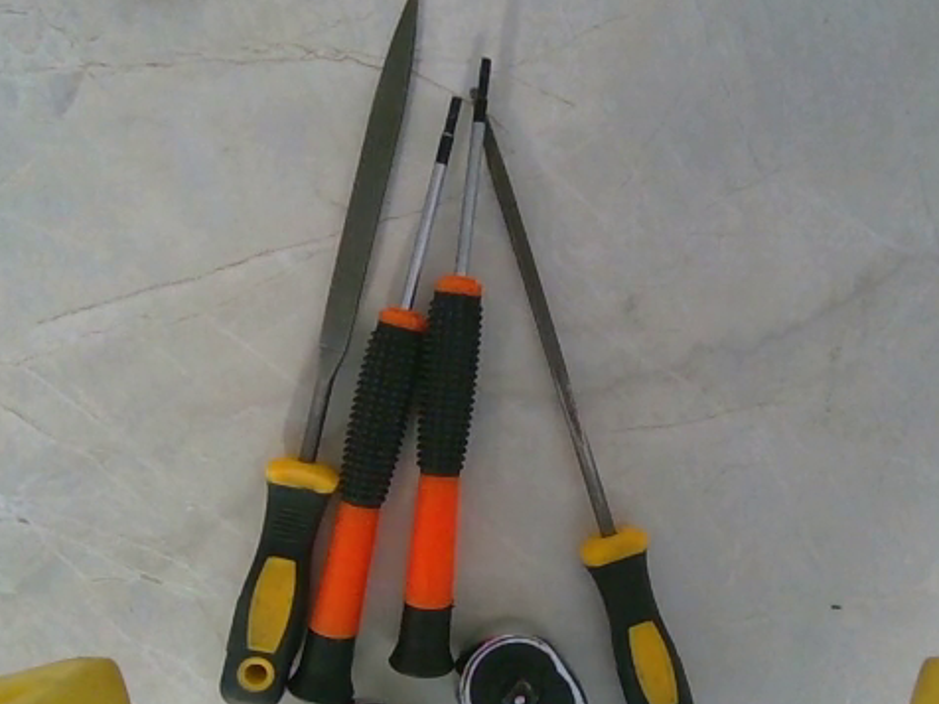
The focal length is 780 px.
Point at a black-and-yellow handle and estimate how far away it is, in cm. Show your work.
Pixel: (653, 687)
Opposite edges: (614, 656), (672, 638)
Span in pixels = sqrt((672 - 614)^2 + (656 - 638)^2) = 61 px
Real span ≈ 1.5 cm
Depth = focal length * real span / span in pixels = 780 * 1.5 / 61 = 19.2 cm
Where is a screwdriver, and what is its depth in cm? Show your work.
Pixel: (320, 681)
Opposite edges: (355, 393), (411, 405)
Span in pixels = sqrt((411 - 355)^2 + (405 - 393)^2) = 57 px
Real span ≈ 1.3 cm
Depth = focal length * real span / span in pixels = 780 * 1.3 / 57 = 17.8 cm
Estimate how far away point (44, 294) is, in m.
0.18
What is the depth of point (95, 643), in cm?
18.8
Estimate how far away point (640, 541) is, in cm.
19.0
